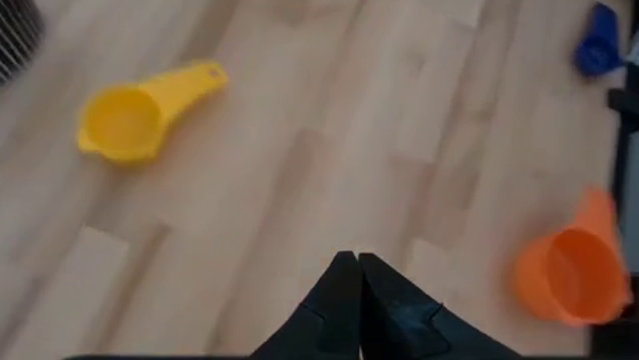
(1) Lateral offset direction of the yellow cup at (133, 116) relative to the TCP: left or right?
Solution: Left
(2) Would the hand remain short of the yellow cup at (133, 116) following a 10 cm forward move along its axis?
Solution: Yes
